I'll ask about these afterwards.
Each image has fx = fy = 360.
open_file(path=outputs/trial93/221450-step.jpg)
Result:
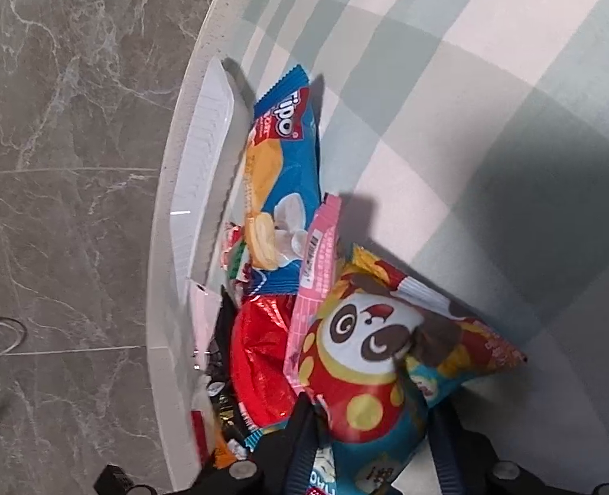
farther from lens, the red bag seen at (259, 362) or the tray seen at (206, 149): the tray
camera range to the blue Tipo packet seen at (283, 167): 19.2 centimetres
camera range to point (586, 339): 7.0 centimetres
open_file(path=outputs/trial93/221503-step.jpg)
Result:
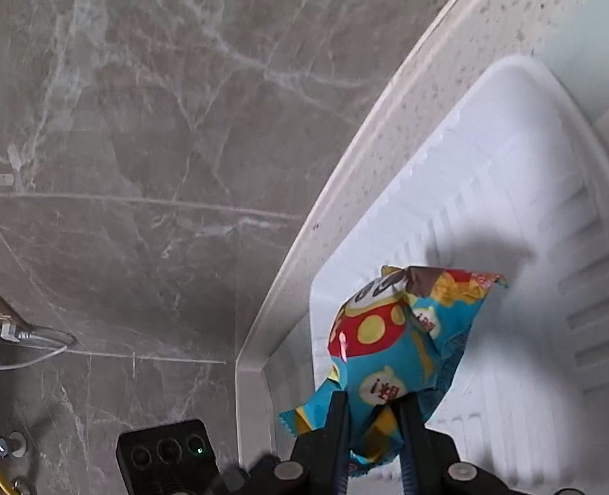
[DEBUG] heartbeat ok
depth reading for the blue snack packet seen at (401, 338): 11.3 centimetres
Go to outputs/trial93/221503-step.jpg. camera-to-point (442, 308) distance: 12.3 centimetres
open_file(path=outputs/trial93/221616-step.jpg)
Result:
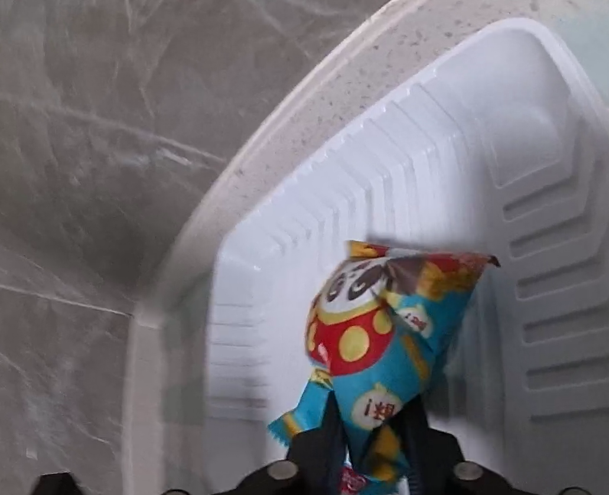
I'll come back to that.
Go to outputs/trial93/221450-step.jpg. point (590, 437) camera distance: 6.3 centimetres
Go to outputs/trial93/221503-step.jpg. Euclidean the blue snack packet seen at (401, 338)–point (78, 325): 52.8 centimetres
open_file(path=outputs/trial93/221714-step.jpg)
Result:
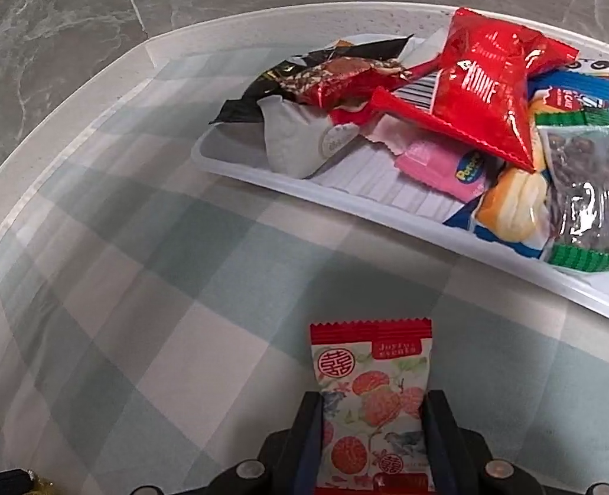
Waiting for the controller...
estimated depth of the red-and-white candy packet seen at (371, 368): 10.5 centimetres
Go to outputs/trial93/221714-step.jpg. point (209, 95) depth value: 33.9 centimetres
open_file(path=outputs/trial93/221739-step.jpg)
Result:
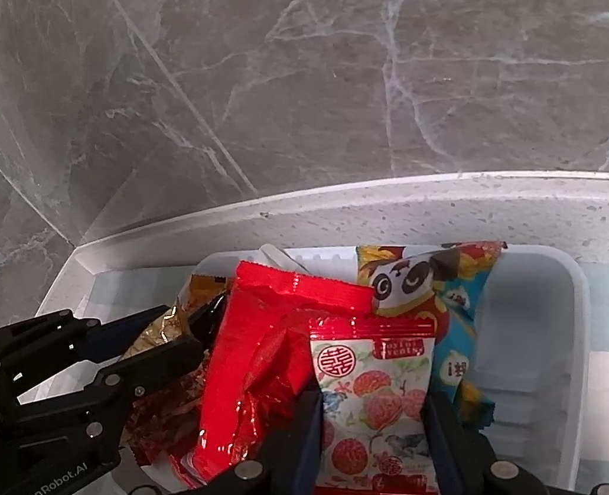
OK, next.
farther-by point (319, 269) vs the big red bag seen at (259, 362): 9.6 centimetres
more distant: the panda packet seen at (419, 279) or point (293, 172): point (293, 172)
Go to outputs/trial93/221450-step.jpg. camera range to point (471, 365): 8.7 centimetres
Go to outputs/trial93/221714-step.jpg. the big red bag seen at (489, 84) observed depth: 12.5 centimetres
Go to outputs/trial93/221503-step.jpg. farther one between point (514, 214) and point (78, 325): point (78, 325)
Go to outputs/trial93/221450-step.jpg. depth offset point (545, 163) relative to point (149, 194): -45.9 centimetres
